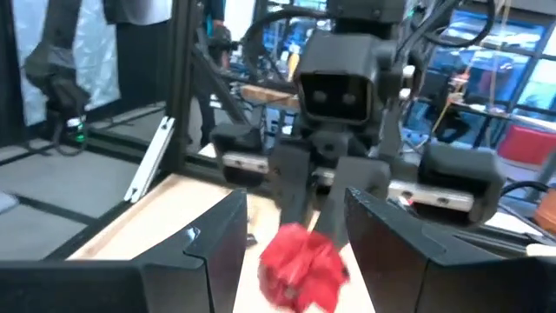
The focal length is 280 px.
the point at <349, 38> z-depth (cm) = 16.4
depth order the point at <112, 35> vs the point at <227, 256> - farther = point at <112, 35>
viewer distance to the point at <22, 284> (cm) = 3.5
